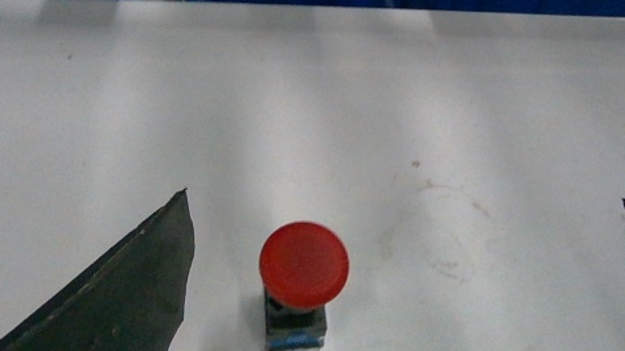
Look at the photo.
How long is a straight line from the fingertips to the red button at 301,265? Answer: Distance is 13.6 centimeters.
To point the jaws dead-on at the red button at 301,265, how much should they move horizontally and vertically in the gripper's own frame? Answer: Go 3.2 centimeters left and 10.2 centimeters down.
